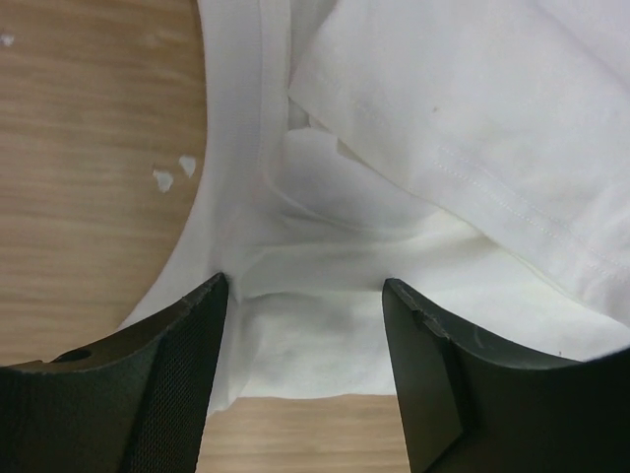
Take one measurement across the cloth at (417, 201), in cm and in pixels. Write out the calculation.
Physical span ≈ 16.7 cm
Edges: (193, 206), (603, 197)
Span in pixels = √((603 − 193)² + (206 − 197)²) = 410 px
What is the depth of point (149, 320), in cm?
9.9
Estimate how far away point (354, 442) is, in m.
0.198
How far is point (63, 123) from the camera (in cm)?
12.6
